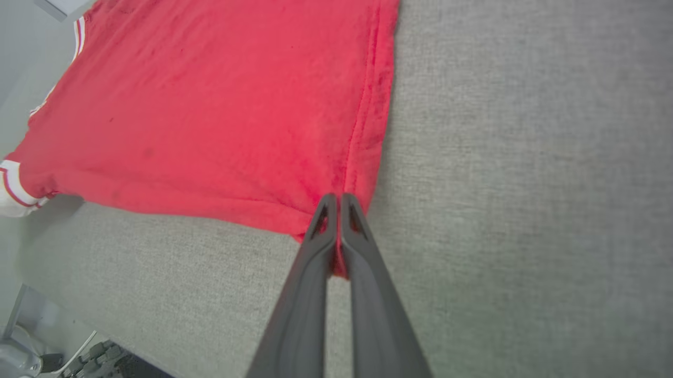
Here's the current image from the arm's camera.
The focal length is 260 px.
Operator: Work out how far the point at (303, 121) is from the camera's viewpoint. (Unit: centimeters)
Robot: around 16.6 centimeters
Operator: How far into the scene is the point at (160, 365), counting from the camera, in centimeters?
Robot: around 17.3 centimeters
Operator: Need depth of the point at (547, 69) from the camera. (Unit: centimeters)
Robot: around 13.1 centimeters
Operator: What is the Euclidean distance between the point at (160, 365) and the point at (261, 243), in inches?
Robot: around 4.7 inches
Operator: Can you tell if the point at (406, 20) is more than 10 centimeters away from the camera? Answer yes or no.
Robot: yes
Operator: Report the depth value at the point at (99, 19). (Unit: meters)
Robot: around 0.317 meters
